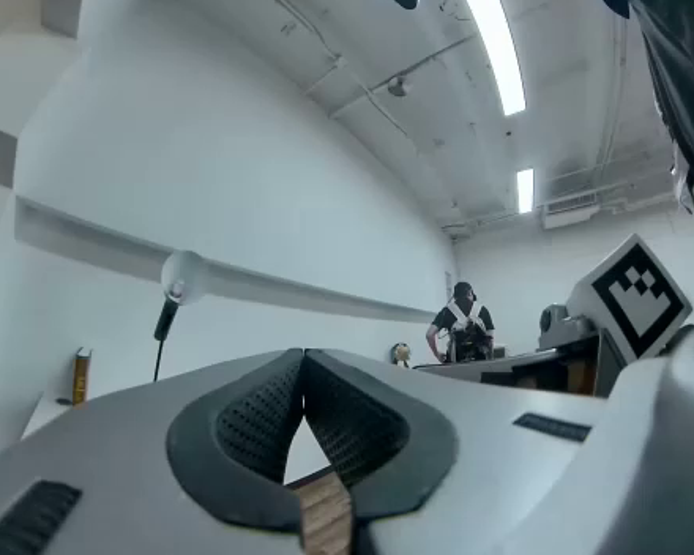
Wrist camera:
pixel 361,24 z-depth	1.16m
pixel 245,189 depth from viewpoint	1.16m
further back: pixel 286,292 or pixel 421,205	pixel 421,205
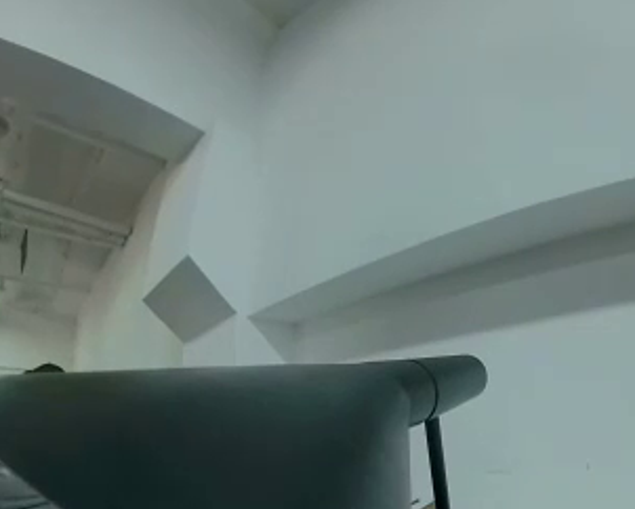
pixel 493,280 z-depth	0.60m
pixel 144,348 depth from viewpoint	1.80m
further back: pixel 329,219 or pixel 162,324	pixel 162,324
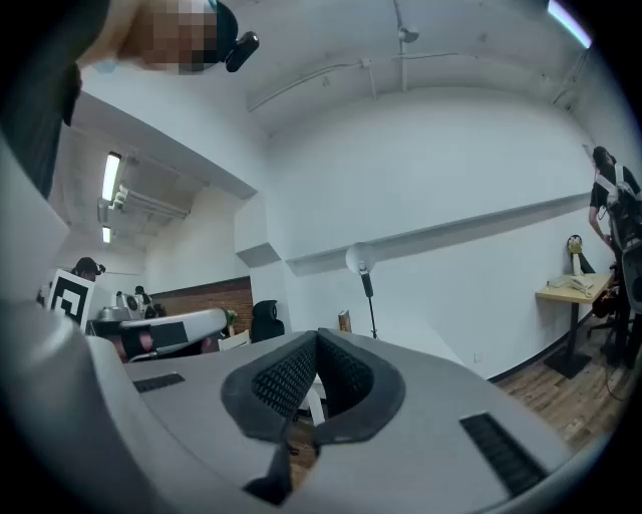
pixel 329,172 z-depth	1.26m
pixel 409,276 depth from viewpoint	1.07m
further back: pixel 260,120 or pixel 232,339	pixel 260,120
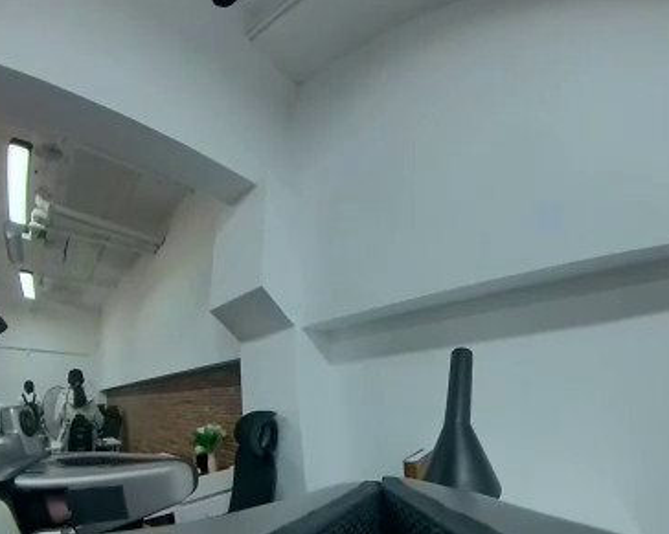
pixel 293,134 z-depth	1.64m
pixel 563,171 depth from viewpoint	0.66m
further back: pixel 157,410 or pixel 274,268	pixel 157,410
